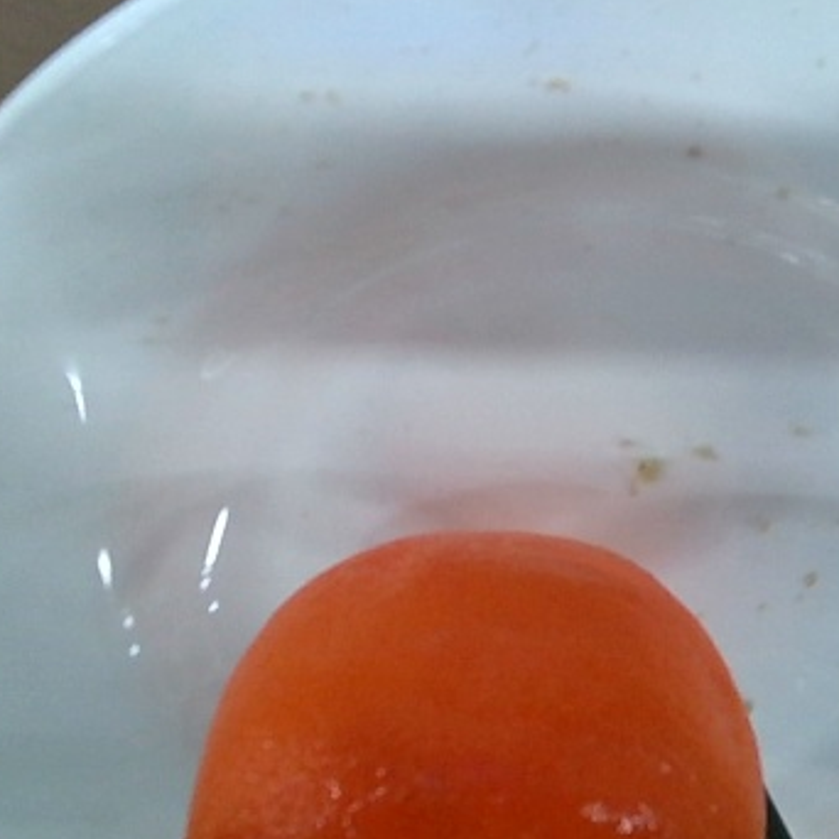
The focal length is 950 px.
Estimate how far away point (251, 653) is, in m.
0.124
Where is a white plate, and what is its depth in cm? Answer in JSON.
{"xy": [712, 224], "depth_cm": 13.9}
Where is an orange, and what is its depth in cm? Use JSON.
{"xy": [479, 800], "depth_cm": 10.4}
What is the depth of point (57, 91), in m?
0.112
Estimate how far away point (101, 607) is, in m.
0.160
